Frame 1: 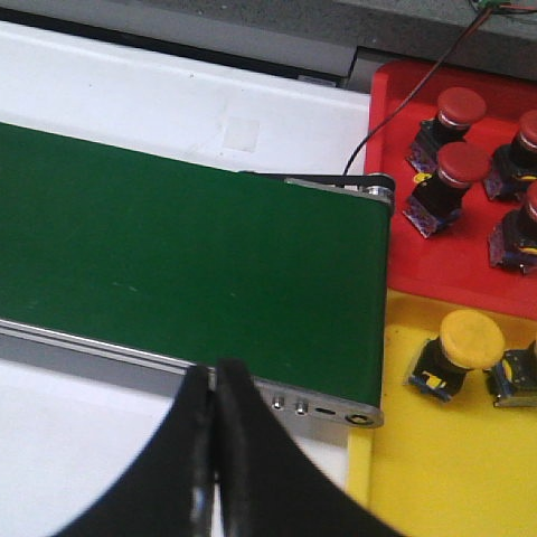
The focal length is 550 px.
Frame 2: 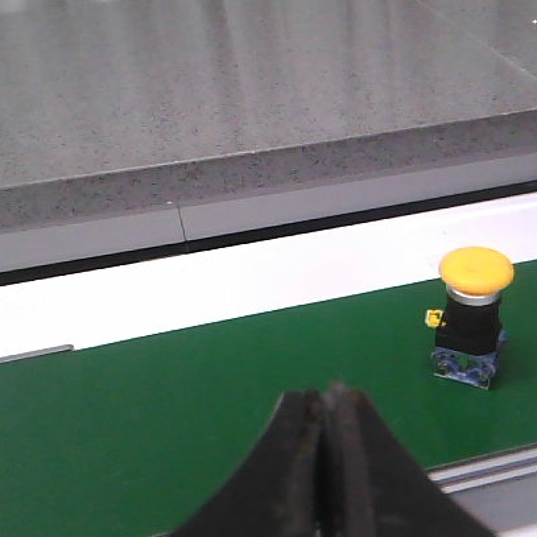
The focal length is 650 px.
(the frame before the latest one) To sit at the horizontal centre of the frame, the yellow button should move left.
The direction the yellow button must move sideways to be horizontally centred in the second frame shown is left.
